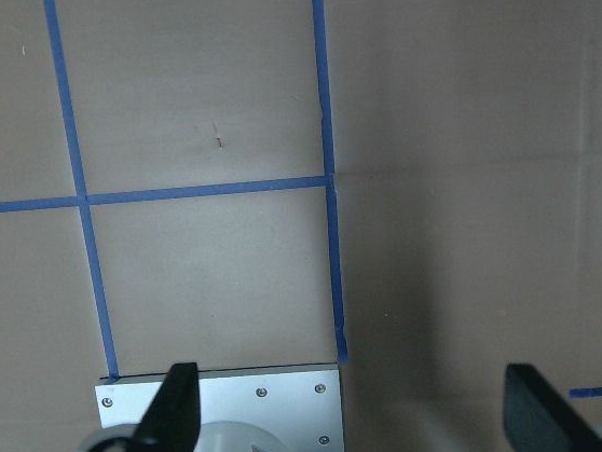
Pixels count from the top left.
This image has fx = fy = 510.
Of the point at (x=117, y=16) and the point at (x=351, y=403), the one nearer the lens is the point at (x=117, y=16).
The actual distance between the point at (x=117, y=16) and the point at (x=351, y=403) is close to 43.8 centimetres.
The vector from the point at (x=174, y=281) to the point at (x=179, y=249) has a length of 3.3 centimetres.
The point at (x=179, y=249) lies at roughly 49.6 centimetres from the camera.
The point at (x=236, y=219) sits 48.7 centimetres from the camera.
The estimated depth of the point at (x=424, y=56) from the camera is 44.9 centimetres.
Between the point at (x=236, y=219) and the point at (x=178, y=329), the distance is 13.1 centimetres.
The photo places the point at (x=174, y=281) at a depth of 50.3 centimetres.
